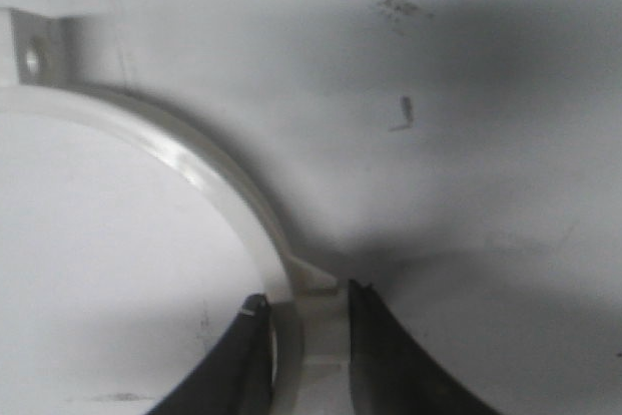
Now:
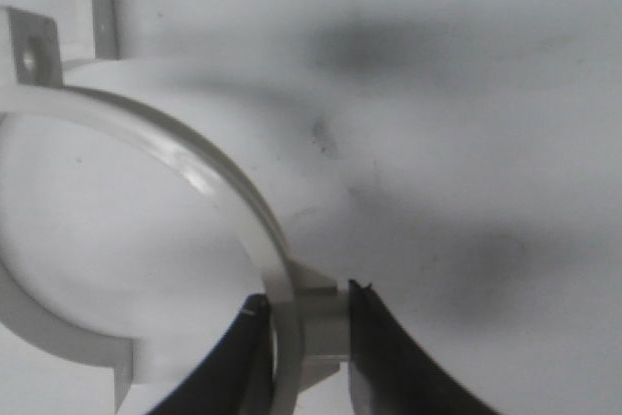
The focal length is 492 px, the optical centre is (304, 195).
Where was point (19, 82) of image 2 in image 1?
moved
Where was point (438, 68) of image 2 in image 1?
out of view
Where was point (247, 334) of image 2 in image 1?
on the gripper
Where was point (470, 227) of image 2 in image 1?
out of view
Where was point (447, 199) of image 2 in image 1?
out of view
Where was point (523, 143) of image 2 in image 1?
out of view
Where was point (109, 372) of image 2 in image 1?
out of view
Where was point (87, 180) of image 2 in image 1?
out of view
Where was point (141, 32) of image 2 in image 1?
out of view
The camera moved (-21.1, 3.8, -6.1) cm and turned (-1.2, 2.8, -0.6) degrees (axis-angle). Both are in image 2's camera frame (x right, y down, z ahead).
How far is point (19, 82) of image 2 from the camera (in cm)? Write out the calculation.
Match in image 1: it moved, so can't triangulate
Depth by eye ~ 10.3 cm
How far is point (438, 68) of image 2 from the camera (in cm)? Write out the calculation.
Match in image 1: out of view, so can't triangulate
Depth by eye ~ 18.5 cm
